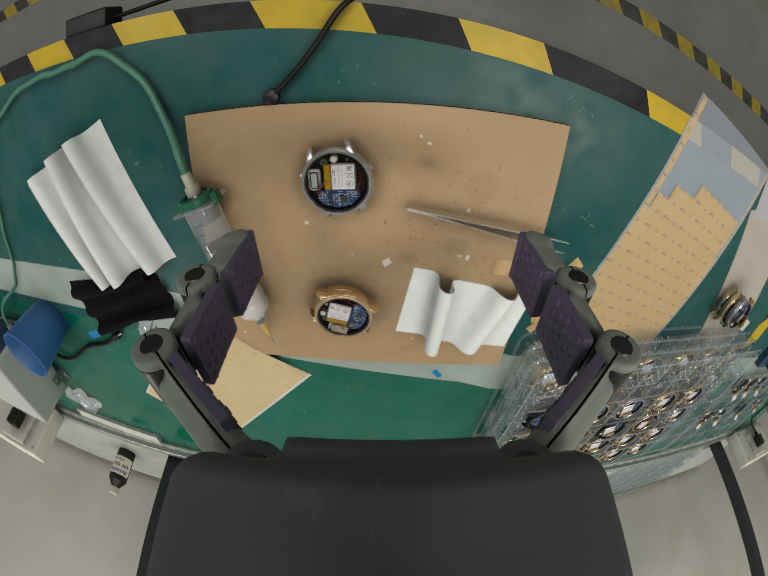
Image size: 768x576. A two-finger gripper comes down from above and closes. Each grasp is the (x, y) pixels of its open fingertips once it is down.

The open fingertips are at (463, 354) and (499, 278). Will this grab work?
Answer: Yes

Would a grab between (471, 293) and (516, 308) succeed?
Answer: Yes

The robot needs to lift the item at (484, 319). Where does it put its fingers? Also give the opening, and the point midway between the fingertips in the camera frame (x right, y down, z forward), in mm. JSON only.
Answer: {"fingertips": [[456, 352], [507, 280]], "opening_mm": 89, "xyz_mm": [80, 27, 283]}

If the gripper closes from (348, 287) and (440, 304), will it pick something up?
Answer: No

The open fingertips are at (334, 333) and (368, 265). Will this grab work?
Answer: Yes

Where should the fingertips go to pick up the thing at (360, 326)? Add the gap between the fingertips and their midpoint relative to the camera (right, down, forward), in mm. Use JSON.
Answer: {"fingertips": [[299, 294], [391, 307]], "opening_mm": 74, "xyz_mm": [-30, 10, 272]}

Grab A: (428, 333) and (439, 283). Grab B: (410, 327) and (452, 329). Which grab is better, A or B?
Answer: B

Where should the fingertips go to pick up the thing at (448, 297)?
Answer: [[415, 308], [456, 311]]

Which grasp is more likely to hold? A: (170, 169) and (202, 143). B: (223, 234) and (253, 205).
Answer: A

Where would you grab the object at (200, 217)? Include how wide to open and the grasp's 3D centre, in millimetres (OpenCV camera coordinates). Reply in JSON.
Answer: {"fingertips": [[174, 181], [205, 150]], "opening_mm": 35, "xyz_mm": [-127, -79, 193]}

